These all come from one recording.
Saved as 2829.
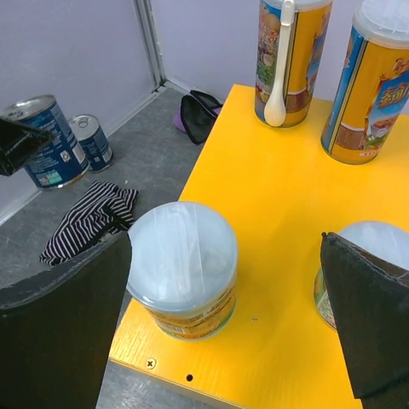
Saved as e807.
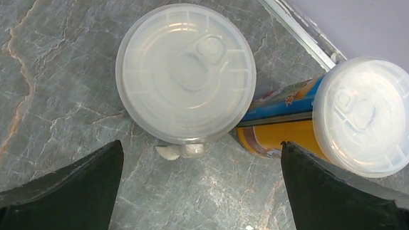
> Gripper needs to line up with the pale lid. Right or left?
right
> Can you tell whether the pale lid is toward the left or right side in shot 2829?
right
